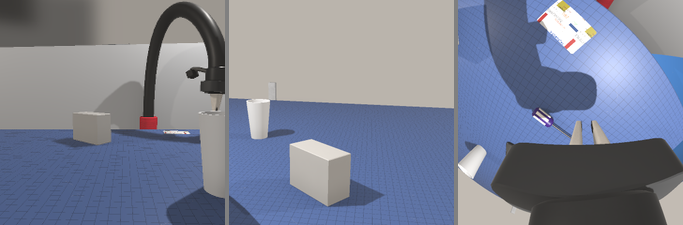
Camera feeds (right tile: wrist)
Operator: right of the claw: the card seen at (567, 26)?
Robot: No
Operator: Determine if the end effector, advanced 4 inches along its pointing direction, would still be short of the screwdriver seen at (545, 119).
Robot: No
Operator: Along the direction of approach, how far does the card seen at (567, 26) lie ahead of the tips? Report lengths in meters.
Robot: 0.081 meters
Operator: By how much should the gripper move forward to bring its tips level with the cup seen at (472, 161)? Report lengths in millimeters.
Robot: 19 millimeters
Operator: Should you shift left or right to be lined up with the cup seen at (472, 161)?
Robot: Left
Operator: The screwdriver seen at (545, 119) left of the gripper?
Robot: Yes
